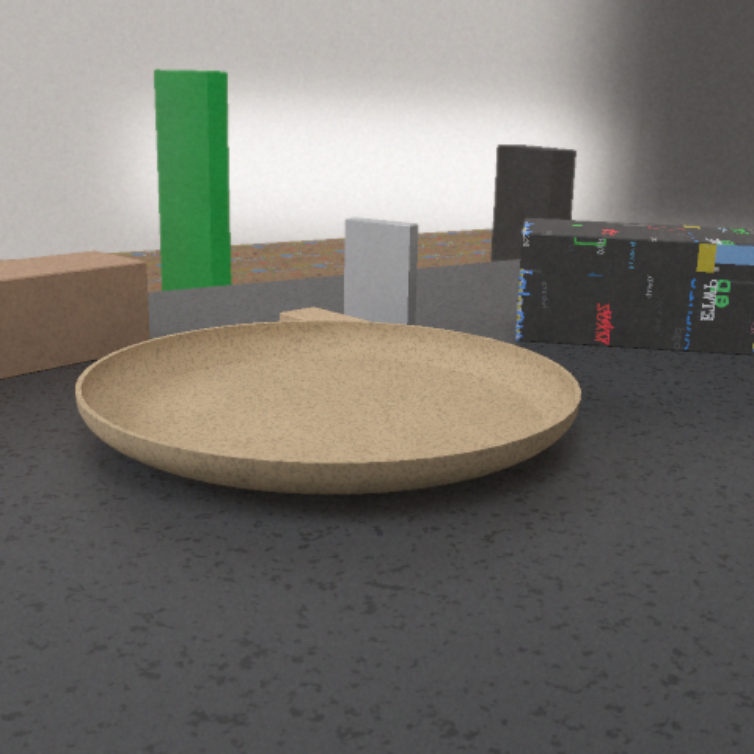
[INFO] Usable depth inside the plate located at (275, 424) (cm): 1.6
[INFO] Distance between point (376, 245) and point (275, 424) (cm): 19.0
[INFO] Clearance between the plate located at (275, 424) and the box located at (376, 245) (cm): 5.3
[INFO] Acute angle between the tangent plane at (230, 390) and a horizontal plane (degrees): 0
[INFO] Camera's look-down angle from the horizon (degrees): 16
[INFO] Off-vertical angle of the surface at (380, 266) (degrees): 0
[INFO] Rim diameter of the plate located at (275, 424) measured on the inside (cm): 20.0
